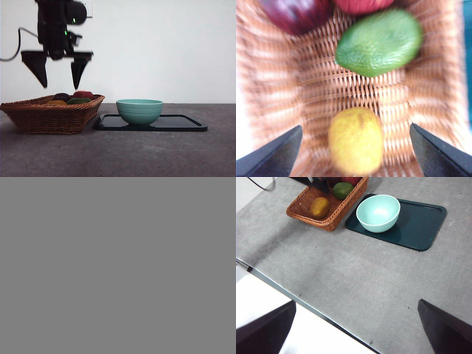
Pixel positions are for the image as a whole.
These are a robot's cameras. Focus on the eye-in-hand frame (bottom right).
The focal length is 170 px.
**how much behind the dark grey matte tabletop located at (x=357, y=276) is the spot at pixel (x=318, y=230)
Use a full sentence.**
Subtracting the depth of the dark grey matte tabletop located at (x=357, y=276) from that of the spot at pixel (x=318, y=230) gives 127 millimetres.

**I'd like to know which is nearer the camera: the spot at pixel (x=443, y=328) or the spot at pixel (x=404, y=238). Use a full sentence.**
Looking at the spot at pixel (x=443, y=328) and the spot at pixel (x=404, y=238), what sits nearer the lens is the spot at pixel (x=443, y=328).

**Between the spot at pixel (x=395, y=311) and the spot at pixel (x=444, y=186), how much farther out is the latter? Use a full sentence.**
The spot at pixel (x=444, y=186) is more remote from the camera than the spot at pixel (x=395, y=311) by 158 millimetres.

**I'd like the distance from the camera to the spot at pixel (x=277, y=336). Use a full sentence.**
The distance from the camera to the spot at pixel (x=277, y=336) comes out to 100 millimetres.

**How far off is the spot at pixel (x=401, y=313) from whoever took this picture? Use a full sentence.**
Along the camera's viewing axis, the spot at pixel (x=401, y=313) is 358 millimetres out.

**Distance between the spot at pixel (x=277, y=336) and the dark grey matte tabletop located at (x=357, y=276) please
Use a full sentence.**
The spot at pixel (x=277, y=336) and the dark grey matte tabletop located at (x=357, y=276) are 330 millimetres apart.

